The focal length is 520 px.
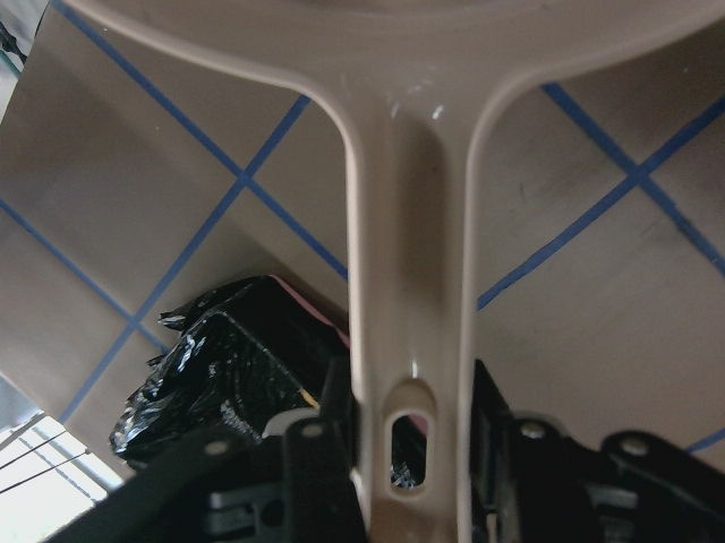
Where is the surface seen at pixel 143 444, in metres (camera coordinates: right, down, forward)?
(-0.221, 0.171, 0.515)

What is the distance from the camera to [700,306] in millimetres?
420

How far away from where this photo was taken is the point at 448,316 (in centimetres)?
14.3

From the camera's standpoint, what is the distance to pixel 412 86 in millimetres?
138

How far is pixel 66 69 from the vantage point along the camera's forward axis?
48.6cm

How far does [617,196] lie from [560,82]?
0.10m

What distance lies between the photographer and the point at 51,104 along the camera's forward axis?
50.4 centimetres

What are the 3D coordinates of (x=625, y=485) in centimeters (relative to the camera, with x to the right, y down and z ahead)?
(4.9, 4.1, 9.9)

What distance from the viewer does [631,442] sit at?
10.4 centimetres

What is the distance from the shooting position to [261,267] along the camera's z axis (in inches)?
20.12

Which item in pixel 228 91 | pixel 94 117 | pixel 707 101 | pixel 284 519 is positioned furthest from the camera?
pixel 94 117

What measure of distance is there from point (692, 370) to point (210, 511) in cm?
45.8

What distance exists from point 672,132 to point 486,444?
34.9 centimetres

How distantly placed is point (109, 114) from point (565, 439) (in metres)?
0.51

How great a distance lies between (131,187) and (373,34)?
42.9 cm

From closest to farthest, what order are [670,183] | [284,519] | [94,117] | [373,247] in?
1. [284,519]
2. [373,247]
3. [670,183]
4. [94,117]

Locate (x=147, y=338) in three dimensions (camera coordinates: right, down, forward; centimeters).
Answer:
(-24.1, 7.5, 57.4)

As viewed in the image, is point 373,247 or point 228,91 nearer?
point 373,247

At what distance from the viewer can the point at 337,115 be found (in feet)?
0.42

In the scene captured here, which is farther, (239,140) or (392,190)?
(239,140)

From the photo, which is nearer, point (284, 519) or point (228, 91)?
point (284, 519)

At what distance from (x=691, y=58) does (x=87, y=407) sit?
702mm

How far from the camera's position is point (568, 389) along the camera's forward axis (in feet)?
1.55
